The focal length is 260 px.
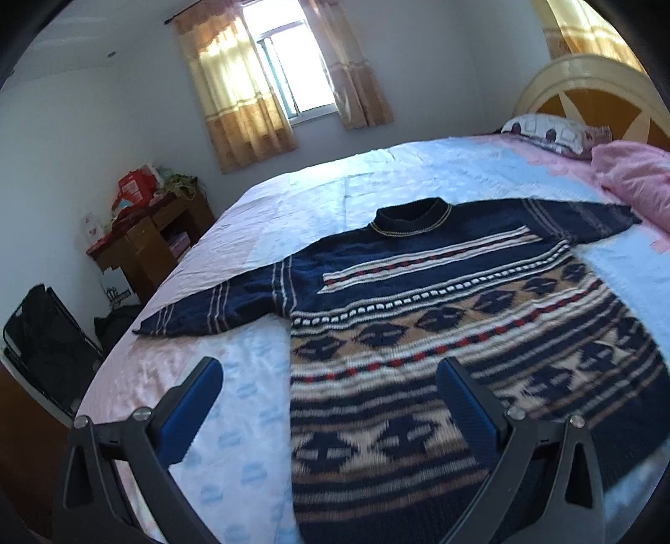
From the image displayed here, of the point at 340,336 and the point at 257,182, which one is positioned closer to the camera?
the point at 340,336

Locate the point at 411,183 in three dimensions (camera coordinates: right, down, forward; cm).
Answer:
(24.7, -29.9, 68.2)

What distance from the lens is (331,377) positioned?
10.53 inches

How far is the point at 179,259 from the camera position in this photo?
1.845 metres

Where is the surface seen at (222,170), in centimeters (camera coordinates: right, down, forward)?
(-97.4, -106.3, 206.1)

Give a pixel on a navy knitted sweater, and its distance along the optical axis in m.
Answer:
[440, 318], 0.285 m

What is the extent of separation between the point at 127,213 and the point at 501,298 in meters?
1.981

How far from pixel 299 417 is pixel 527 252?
0.403m

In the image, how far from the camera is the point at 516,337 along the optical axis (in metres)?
0.221

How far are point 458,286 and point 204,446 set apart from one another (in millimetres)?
380

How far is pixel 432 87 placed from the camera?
5.102 ft

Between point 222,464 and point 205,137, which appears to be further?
point 205,137

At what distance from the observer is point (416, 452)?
17.2 centimetres

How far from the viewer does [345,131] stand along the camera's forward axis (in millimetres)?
1873

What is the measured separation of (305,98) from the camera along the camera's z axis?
5.848 feet

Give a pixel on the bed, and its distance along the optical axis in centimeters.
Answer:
(260, 418), 25.5 centimeters

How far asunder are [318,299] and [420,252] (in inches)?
7.35

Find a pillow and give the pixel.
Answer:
[549,132]

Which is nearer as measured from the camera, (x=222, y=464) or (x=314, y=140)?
(x=222, y=464)

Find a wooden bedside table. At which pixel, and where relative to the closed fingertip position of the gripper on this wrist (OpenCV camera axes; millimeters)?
(151, 242), offset (-1263, -342, 1377)

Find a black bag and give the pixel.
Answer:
[46, 347]

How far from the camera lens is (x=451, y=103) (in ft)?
5.286
